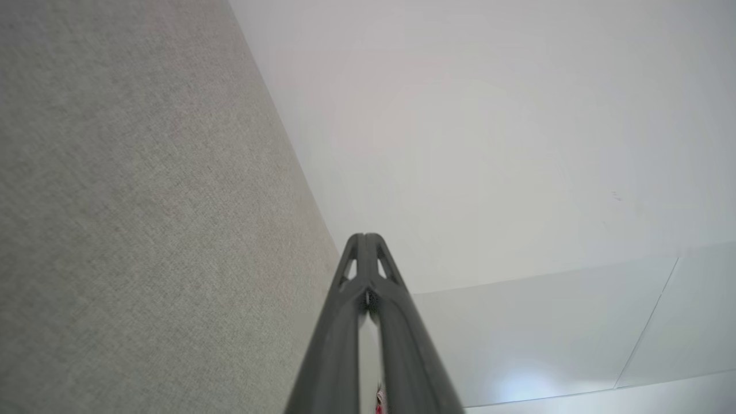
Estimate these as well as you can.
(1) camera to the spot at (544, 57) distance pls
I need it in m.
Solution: About 0.417 m
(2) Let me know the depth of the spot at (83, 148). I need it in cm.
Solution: About 13.7 cm
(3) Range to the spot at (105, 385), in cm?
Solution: About 12.8 cm
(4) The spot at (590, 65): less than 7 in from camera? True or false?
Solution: False
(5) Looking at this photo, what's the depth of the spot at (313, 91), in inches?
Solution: About 19.9 in
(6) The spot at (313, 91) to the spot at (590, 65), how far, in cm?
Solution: About 45.1 cm
